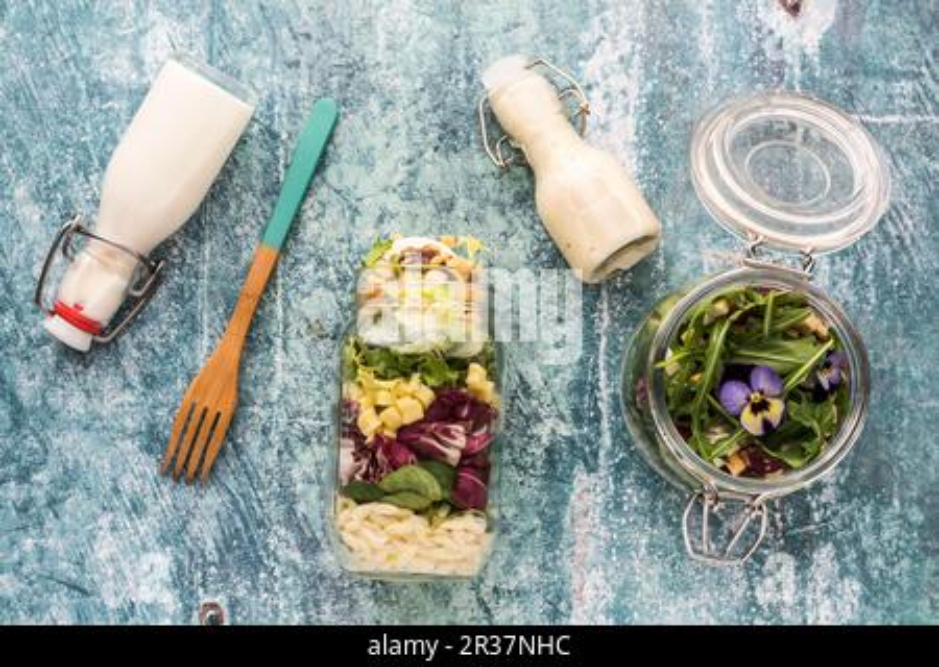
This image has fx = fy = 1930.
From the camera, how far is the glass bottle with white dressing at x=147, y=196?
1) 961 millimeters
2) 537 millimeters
1
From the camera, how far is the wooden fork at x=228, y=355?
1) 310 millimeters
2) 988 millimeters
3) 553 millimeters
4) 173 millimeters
2
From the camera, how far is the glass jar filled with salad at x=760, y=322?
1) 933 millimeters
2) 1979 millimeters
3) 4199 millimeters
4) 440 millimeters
1
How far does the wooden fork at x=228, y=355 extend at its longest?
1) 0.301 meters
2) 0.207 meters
2
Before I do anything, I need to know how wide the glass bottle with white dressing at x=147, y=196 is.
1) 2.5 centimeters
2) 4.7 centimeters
2
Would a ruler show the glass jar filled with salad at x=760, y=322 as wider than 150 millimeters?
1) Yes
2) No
2
